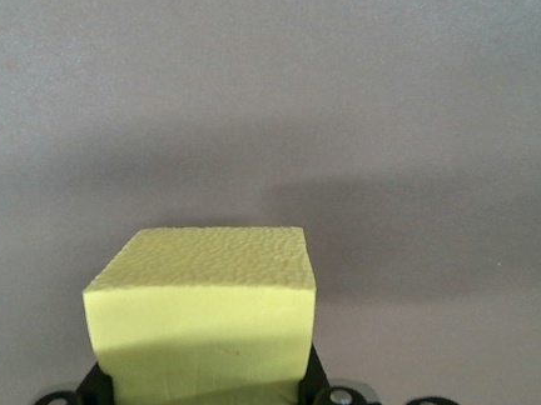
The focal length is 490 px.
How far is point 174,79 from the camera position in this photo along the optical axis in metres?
0.23

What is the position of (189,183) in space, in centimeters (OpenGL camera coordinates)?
(-4.1, 1.0, -24.2)

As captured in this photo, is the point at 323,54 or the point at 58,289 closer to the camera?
the point at 323,54

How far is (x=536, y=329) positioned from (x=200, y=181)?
183 millimetres

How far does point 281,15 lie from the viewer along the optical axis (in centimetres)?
21.4

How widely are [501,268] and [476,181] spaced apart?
0.05 m

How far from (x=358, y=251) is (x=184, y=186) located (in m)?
0.09

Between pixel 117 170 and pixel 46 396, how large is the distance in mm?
145

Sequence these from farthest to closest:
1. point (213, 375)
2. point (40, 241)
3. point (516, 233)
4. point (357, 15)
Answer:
point (40, 241) > point (516, 233) > point (357, 15) > point (213, 375)

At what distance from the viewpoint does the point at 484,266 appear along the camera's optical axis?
242 millimetres

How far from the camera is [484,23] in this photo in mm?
208

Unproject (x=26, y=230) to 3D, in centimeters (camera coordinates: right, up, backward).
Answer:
(-13.3, -1.5, -25.7)

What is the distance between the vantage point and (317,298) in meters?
0.26

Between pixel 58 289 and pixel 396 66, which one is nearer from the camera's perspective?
pixel 396 66

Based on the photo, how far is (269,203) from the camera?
242 millimetres

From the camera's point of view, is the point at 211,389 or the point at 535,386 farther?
the point at 535,386

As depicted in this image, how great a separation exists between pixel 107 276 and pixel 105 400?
0.111 feet

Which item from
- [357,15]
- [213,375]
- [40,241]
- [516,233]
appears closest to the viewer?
[213,375]

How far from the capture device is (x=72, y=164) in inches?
9.60

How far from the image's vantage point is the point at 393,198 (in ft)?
0.77

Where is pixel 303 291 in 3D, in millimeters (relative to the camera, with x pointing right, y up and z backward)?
(8, -21, -117)

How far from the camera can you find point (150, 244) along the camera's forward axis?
0.496ft

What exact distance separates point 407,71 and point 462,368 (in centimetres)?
15.6
